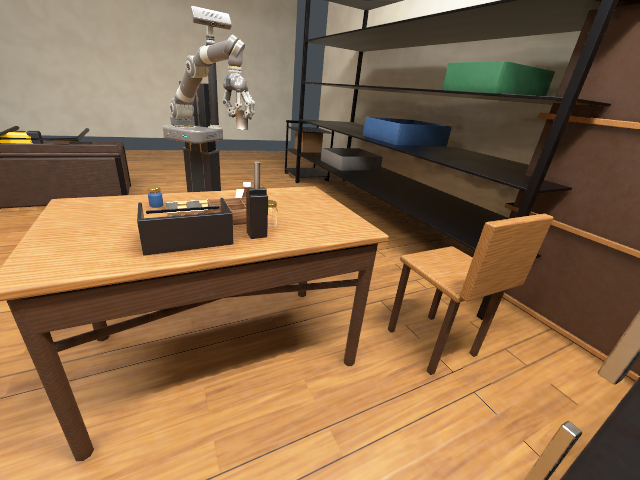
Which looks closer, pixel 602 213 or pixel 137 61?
pixel 602 213

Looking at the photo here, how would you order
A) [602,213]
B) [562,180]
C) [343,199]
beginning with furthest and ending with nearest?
[343,199], [562,180], [602,213]

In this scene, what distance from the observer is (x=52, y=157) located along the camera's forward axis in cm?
314.1

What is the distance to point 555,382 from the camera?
1.77 metres

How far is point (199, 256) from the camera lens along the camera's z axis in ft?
3.54

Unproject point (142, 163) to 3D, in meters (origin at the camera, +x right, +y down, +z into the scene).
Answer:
(-2.993, -1.290, 5.193)

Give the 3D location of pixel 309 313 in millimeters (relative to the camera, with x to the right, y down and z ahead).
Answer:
(-72, 506, 2118)

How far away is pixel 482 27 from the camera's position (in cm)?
245.6

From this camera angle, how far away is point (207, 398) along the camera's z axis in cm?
148.5

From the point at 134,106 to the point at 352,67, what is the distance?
196.56 inches

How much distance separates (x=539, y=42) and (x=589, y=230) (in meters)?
1.96

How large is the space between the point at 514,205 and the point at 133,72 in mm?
7782

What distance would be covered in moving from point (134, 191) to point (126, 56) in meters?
4.48

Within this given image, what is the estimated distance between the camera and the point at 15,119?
20.248 feet

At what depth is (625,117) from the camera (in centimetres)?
172.9

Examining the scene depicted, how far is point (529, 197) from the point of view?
6.011 feet

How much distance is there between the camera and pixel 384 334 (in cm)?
200.0

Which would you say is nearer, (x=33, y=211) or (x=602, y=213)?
(x=602, y=213)

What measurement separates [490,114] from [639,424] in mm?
3488

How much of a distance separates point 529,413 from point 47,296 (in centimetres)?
211.3

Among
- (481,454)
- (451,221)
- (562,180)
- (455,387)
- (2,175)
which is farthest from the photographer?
(2,175)

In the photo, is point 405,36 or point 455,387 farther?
point 405,36

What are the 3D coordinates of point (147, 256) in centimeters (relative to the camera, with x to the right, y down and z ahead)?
(-58.7, 5.6, 104.9)
